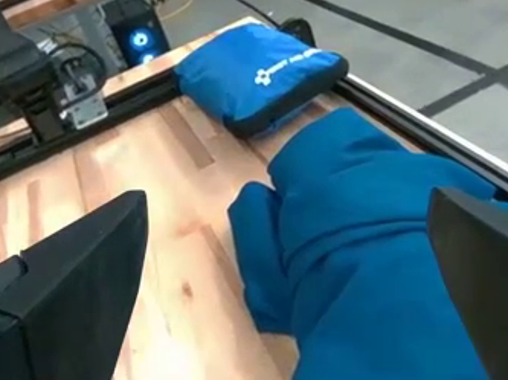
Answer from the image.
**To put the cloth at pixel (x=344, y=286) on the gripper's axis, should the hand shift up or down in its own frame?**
Down.

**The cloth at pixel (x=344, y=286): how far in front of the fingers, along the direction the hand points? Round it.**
7 inches.

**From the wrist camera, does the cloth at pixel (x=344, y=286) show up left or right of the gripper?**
Right.

